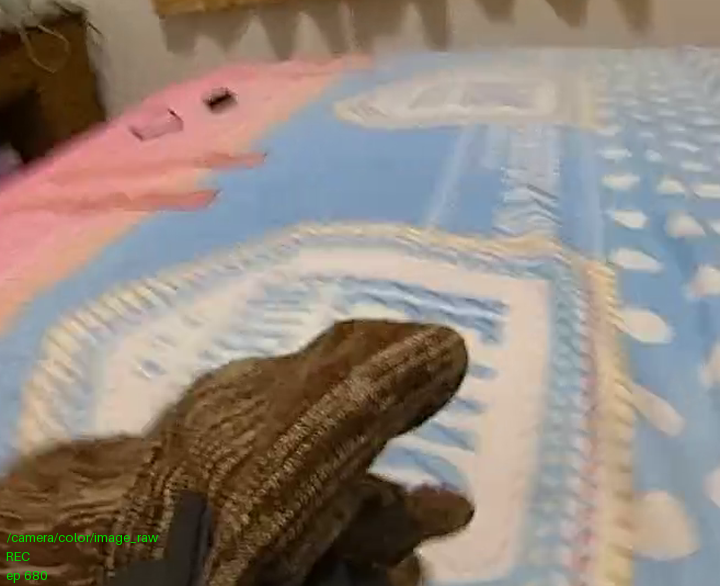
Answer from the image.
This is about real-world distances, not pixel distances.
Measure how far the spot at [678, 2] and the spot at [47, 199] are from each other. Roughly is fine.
~1820 millimetres
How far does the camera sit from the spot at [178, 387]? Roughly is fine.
~344 millimetres
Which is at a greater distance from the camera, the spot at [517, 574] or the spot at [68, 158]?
the spot at [68, 158]
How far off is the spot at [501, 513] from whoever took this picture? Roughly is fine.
~249 millimetres
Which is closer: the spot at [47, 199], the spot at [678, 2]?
the spot at [47, 199]
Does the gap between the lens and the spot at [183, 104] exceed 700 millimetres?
yes
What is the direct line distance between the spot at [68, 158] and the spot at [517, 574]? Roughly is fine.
~850 millimetres
